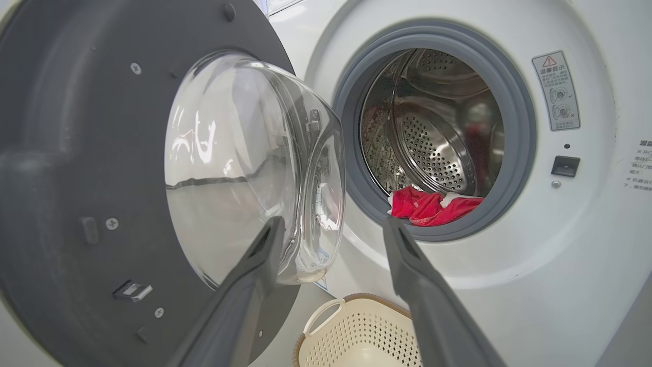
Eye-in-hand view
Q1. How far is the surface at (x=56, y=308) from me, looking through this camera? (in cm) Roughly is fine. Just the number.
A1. 12

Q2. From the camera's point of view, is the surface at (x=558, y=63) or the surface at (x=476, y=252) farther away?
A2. surface at (x=476, y=252)

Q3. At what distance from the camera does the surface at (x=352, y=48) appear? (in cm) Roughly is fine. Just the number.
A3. 40

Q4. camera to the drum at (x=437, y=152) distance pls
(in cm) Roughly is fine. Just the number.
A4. 73

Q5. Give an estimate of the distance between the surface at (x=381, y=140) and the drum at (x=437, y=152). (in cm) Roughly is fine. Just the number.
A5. 17

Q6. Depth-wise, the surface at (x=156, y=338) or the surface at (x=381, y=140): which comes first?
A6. surface at (x=156, y=338)

